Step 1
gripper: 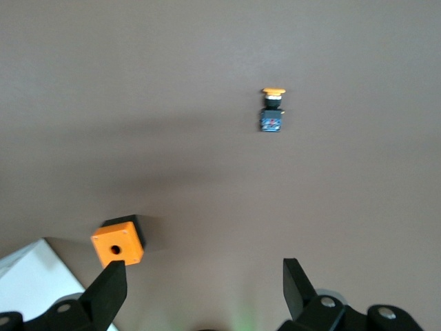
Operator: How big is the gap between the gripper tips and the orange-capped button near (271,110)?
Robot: 368 mm
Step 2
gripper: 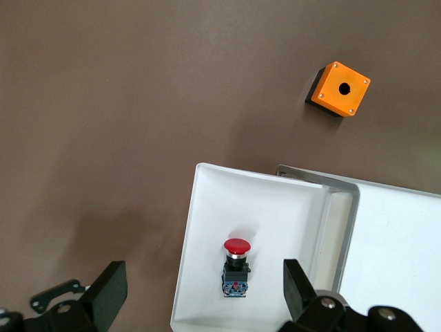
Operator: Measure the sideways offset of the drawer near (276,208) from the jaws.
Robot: right: 96 mm
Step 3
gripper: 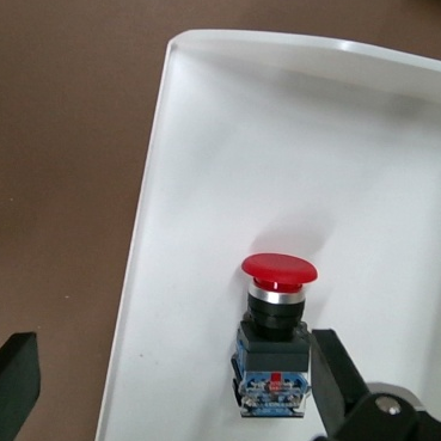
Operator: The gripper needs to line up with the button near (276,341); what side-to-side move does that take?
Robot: right: 47 mm
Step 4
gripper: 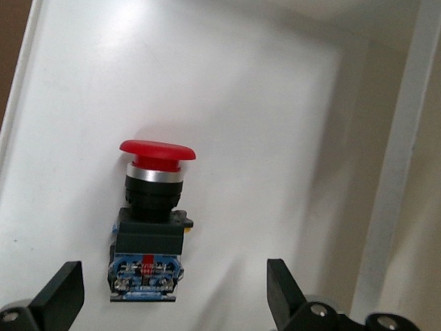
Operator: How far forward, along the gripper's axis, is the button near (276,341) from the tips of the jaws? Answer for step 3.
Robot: 61 mm
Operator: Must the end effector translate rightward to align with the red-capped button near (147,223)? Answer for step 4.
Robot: no
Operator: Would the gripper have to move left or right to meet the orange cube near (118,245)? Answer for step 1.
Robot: left
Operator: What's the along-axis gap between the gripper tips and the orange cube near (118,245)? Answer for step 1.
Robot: 337 mm
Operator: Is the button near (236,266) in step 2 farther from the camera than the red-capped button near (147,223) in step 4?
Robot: yes
